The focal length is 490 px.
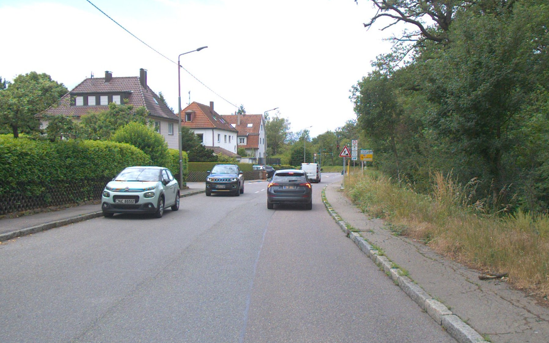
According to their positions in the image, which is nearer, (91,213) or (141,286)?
(141,286)

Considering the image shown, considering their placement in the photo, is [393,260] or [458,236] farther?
[458,236]

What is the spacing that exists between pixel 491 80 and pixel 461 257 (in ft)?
25.4

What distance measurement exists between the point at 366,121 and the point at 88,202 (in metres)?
24.5

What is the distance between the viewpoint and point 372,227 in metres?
12.4

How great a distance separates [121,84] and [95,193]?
39.1 meters

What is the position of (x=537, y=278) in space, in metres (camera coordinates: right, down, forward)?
(3.36, 1.30, 6.23)

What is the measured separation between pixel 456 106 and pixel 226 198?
43.0ft

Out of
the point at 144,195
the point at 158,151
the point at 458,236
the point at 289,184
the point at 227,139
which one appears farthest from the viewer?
the point at 227,139

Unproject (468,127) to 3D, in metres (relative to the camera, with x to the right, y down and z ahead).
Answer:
(5.84, -1.28, 14.76)

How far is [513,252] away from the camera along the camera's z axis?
22.5ft

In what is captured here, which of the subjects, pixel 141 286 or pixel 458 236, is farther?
pixel 458 236

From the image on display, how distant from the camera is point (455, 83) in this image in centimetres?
1643

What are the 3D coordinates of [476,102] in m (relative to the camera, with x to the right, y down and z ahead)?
(5.88, -1.91, 14.23)

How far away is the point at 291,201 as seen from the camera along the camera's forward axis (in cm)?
1774

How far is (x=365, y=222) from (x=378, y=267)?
5.48m

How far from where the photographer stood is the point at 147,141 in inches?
971

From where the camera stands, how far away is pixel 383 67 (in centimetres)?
3434

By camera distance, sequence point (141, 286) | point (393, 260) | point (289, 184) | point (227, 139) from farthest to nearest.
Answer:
point (227, 139), point (289, 184), point (393, 260), point (141, 286)

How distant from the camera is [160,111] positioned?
180 ft

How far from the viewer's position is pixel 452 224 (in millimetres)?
9178

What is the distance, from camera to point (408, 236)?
10771mm

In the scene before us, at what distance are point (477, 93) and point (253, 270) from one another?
9.58 m
